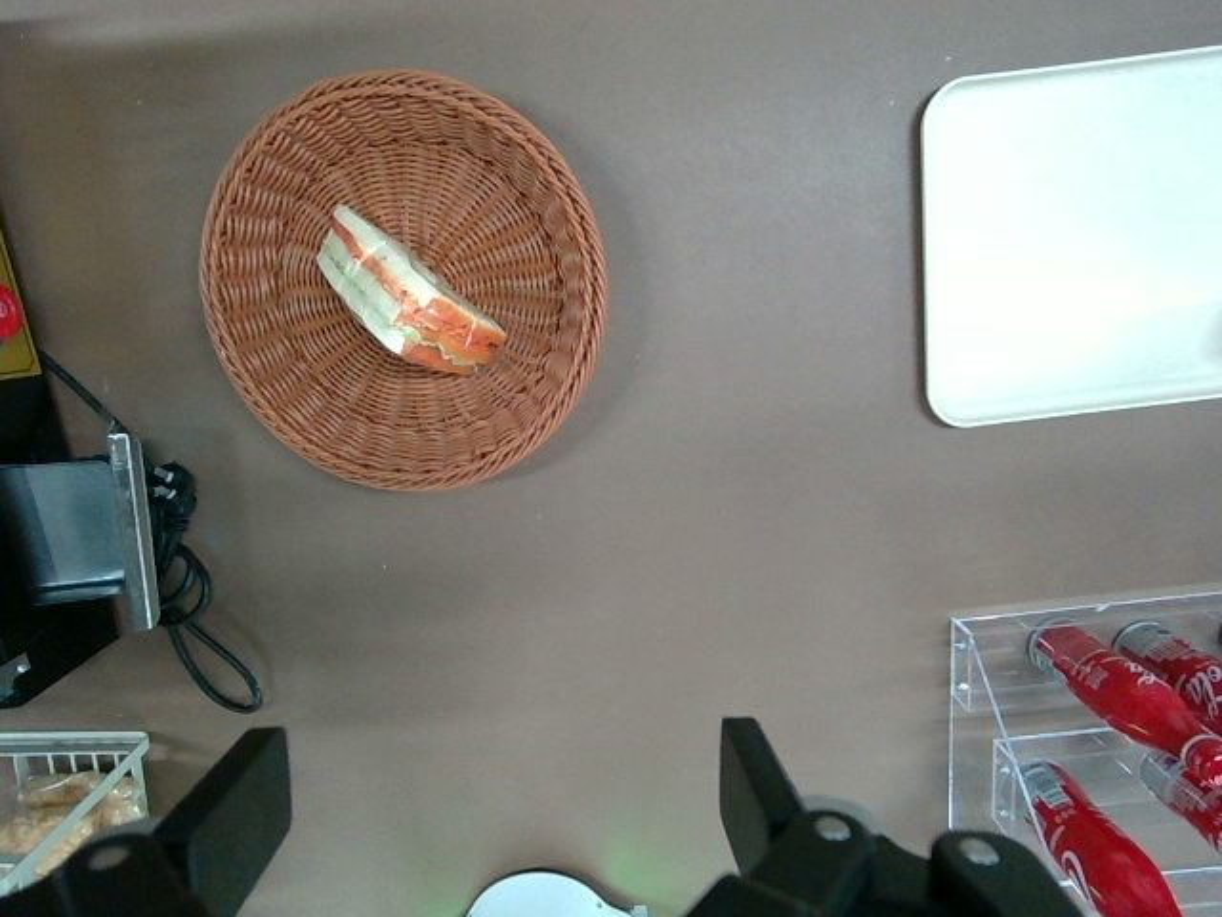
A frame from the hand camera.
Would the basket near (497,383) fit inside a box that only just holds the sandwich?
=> no
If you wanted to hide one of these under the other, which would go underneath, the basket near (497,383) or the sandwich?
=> the sandwich
